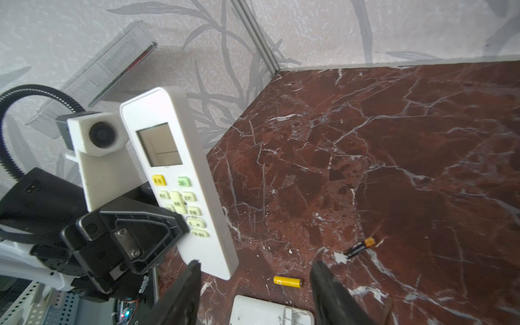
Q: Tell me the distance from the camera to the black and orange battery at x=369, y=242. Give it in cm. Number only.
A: 24.1
